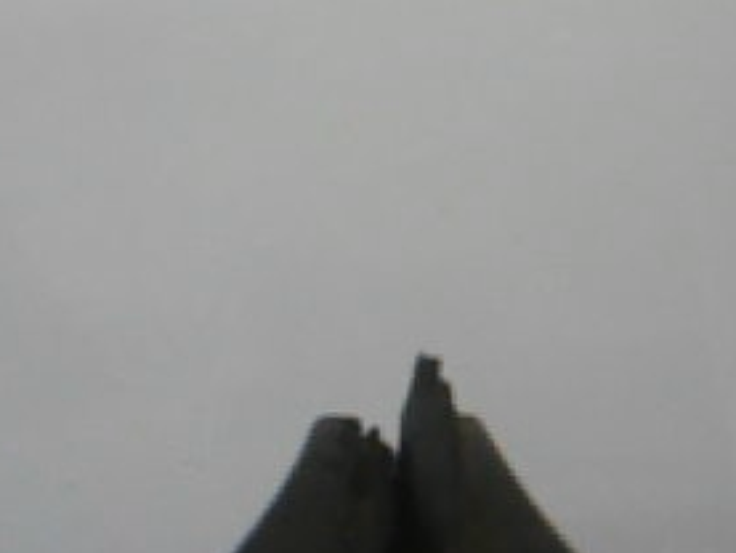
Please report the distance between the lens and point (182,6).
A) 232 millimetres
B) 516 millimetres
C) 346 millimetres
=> C
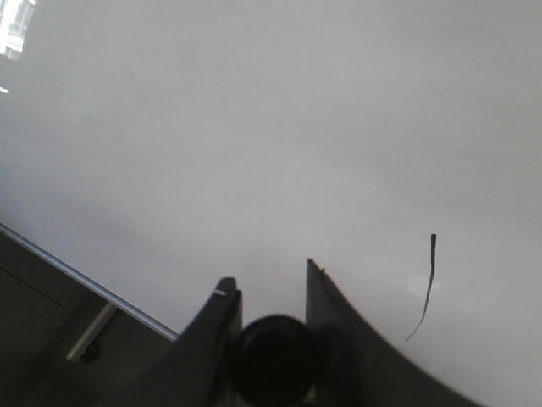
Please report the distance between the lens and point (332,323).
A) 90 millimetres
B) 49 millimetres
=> A
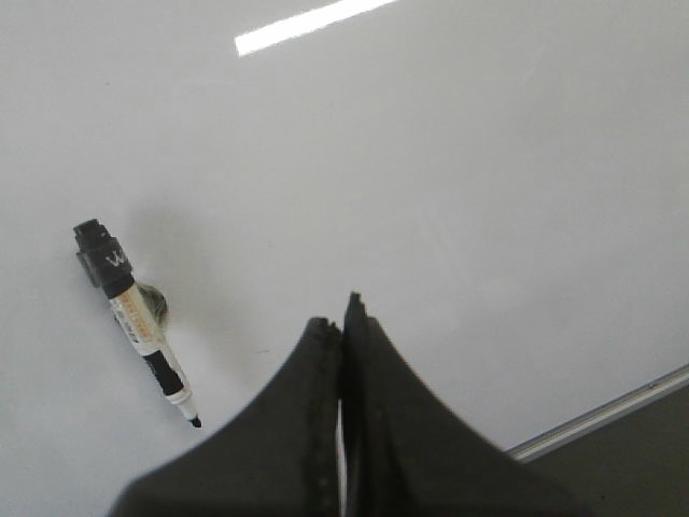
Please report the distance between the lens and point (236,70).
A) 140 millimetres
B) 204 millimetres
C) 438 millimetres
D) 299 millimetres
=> D
